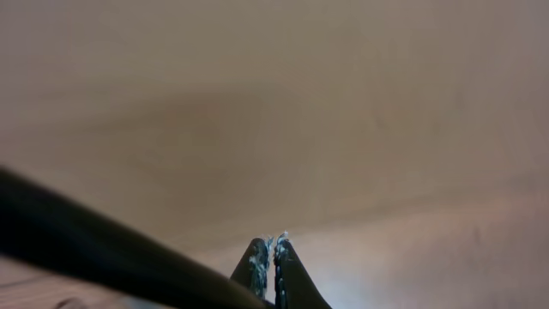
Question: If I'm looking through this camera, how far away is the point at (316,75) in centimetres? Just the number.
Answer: 22.6

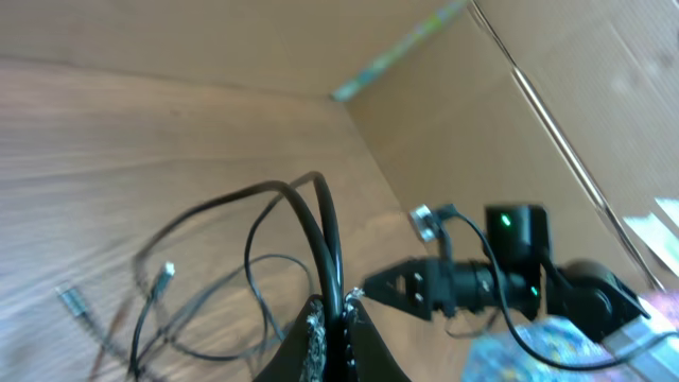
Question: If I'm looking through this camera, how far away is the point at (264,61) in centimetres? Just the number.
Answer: 68.3

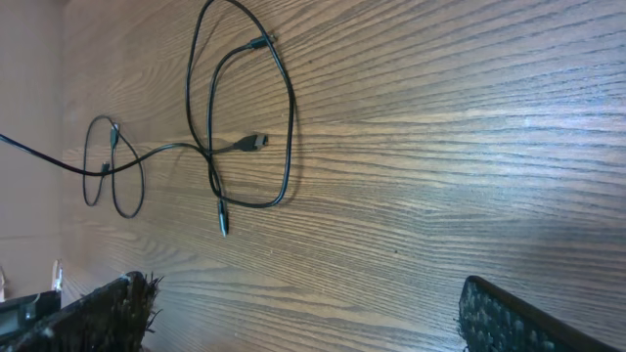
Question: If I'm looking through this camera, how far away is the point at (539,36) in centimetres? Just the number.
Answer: 19.7

